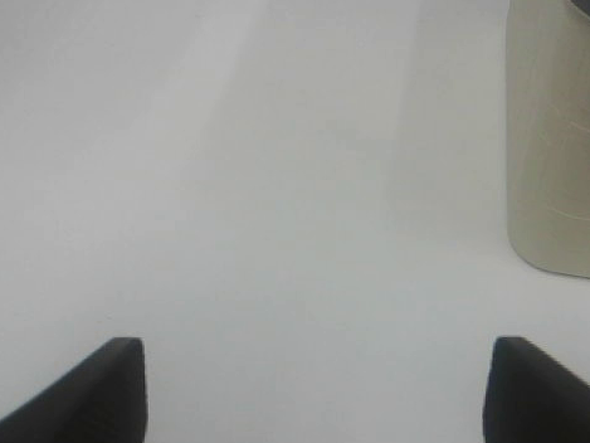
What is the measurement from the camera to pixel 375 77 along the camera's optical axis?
22.43 inches

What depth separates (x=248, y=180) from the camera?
484 millimetres

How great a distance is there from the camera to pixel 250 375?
376 millimetres

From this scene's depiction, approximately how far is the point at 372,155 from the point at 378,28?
0.183 m

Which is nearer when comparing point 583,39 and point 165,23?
point 583,39

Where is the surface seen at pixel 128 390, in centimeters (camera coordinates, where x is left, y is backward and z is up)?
(2.8, -11.0, -2.9)

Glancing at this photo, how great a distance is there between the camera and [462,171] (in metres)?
0.488

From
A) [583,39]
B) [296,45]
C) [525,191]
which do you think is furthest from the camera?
[296,45]

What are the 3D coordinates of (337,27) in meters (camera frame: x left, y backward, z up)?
(-0.043, -0.624, 0.193)

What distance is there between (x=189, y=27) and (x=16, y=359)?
36.9 cm

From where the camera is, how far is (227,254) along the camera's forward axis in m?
0.438

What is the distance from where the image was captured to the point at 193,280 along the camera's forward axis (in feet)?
1.390

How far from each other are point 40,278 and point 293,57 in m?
0.302

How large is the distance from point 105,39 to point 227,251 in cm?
29.1

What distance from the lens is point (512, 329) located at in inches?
15.50

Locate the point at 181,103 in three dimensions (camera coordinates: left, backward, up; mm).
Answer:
(97, -545, 101)

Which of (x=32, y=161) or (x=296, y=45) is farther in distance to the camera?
(x=296, y=45)

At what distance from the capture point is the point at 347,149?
0.509 m

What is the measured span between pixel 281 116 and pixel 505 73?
21.0cm

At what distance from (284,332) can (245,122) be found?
8.09 inches

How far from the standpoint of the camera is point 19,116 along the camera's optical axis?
0.536m

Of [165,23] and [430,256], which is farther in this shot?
[165,23]

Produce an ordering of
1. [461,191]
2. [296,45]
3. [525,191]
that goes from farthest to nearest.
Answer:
[296,45] → [461,191] → [525,191]
